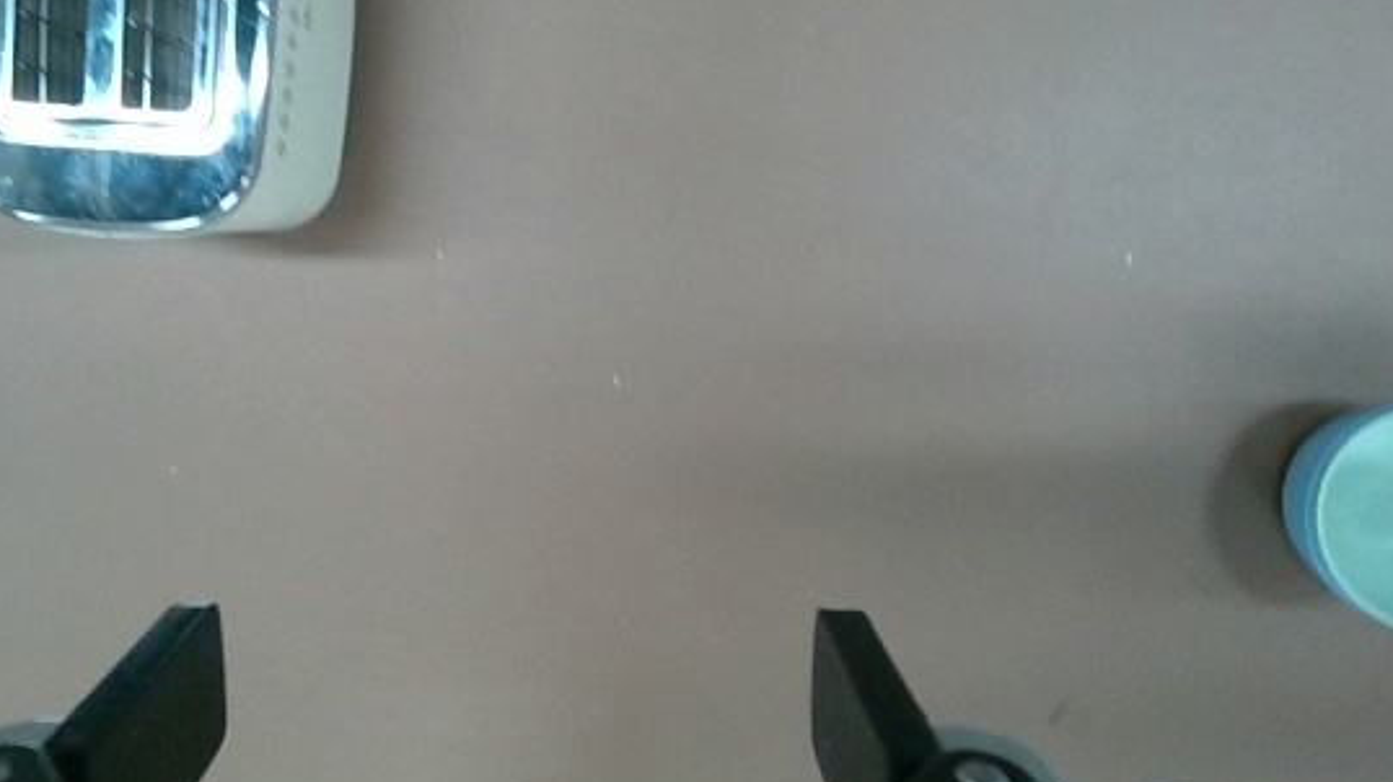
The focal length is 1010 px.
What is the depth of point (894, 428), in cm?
64.7
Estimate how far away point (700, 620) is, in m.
0.65
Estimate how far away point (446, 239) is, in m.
0.64
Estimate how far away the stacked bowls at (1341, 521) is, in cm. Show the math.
Real span ~ 11.0 cm
Edges: (1341, 415), (1341, 596)
Apparent span = 596 - 415 = 181 px
Depth = focal length * real span / apparent span = 1010 * 11.0 / 181 = 61.4 cm
